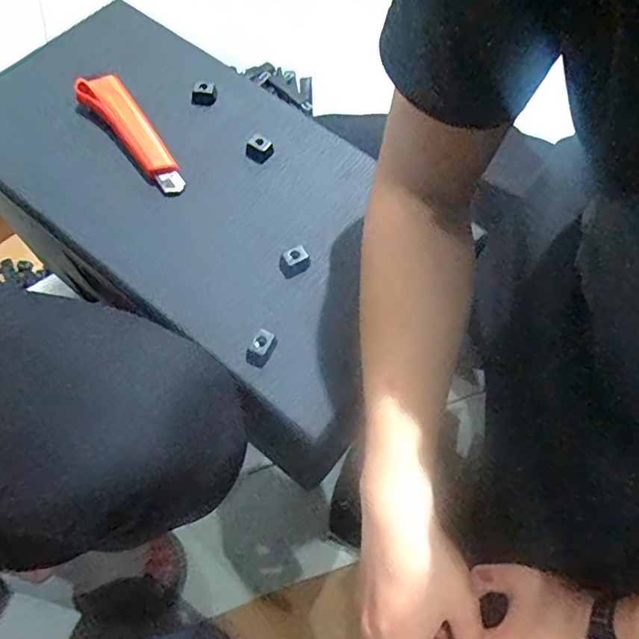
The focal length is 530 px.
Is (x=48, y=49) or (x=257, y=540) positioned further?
(x=257, y=540)

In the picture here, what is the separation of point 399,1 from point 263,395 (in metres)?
0.28

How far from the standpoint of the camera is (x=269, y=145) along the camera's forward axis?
49.3 centimetres

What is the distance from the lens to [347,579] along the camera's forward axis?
69.0 cm

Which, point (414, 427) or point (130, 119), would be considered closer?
point (414, 427)

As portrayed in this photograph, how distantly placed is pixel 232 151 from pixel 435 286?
0.779ft

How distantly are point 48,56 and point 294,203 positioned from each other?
30.5 centimetres

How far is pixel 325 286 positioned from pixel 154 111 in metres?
0.23

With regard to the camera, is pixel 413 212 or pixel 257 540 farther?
pixel 257 540

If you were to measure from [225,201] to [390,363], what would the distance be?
22.3 cm

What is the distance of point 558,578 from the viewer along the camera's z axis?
1.442 feet

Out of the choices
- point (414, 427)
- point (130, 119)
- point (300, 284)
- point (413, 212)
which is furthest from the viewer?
point (130, 119)

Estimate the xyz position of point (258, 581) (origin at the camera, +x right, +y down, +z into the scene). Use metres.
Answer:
(-0.077, 0.331, 0.672)

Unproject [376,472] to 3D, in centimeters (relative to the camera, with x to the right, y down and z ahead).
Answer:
(3.7, 10.0, 34.5)

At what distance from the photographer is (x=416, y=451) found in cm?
34.0

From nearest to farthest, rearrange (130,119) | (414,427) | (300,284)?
(414,427), (300,284), (130,119)

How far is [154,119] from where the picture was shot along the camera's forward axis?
492 millimetres

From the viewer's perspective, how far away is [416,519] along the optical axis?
332mm

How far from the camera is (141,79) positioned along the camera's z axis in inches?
19.80

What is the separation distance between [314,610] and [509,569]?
0.30 meters

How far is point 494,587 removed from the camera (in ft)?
1.52

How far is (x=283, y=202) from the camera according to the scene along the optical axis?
0.48 m

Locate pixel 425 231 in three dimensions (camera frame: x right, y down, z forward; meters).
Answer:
(0.075, -0.062, 0.376)
